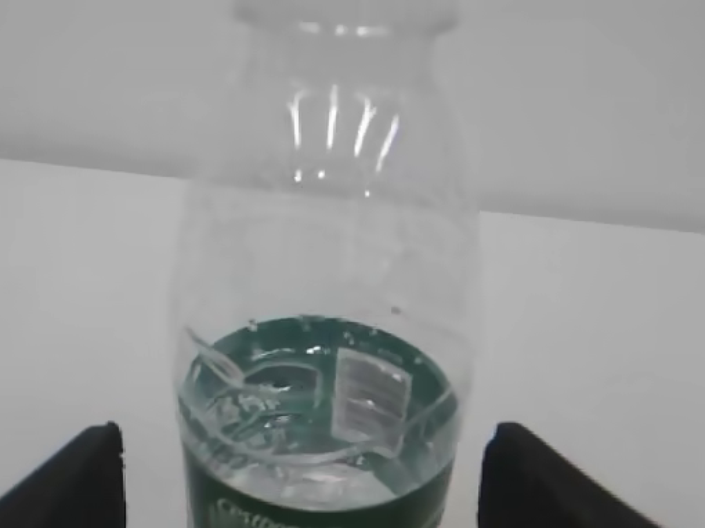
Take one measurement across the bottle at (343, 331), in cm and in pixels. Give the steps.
Actual size ≈ 13.1 cm
Opposite edges: (174, 331), (473, 331)
Size in pixels = 473 − 174 = 299 px
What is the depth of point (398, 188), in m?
0.425
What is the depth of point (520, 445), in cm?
10.6
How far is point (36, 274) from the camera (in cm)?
32.7
